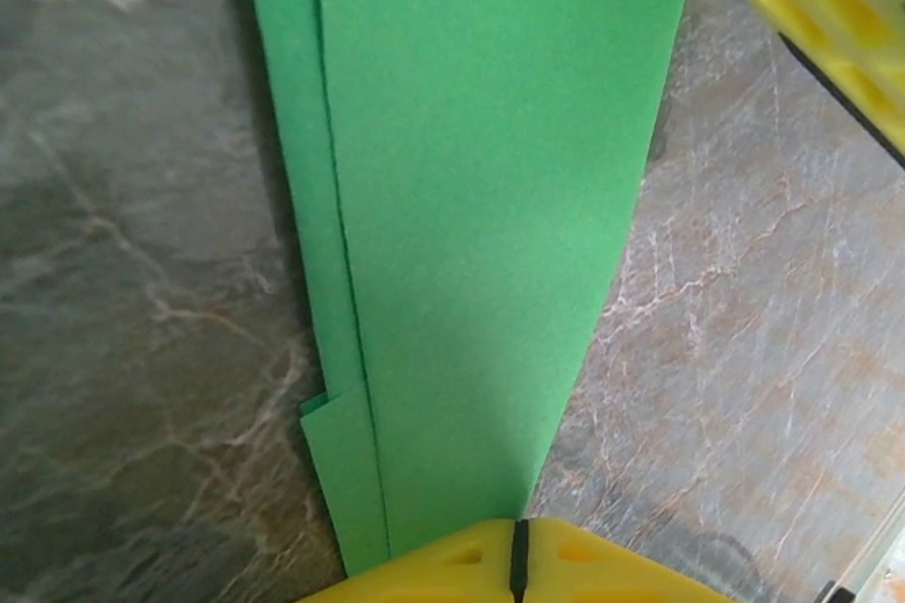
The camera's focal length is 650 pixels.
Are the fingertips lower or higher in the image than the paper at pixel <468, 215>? lower
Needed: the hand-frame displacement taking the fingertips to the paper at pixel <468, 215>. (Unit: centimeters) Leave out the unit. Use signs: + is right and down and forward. (-0.5, -5.4, -0.9)
